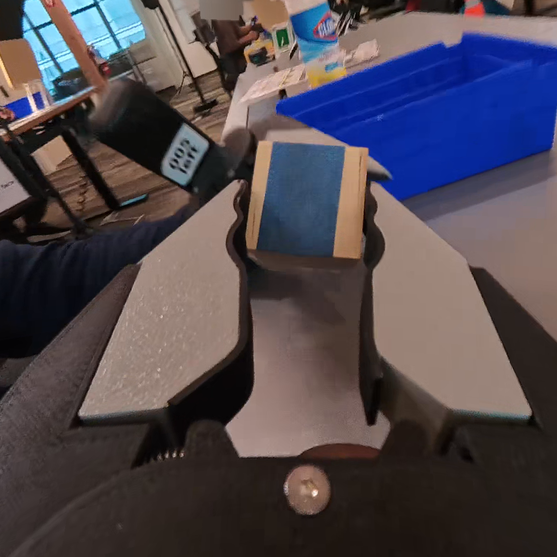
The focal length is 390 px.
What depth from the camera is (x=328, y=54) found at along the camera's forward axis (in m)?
0.724

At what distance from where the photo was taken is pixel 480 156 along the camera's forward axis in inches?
14.65

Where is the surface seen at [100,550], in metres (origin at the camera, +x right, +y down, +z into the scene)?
(-0.020, 0.030, 0.051)

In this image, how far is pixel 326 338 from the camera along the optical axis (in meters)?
0.306

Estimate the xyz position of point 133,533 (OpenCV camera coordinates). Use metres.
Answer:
(-0.016, 0.029, 0.052)

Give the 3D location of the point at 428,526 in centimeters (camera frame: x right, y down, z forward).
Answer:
(1.8, 2.9, 5.0)

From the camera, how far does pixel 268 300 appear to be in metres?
0.367

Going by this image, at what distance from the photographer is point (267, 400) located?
285mm

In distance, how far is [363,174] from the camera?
12.2cm

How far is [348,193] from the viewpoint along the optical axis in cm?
12.3

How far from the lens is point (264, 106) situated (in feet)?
3.233

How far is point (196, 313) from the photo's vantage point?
0.273ft
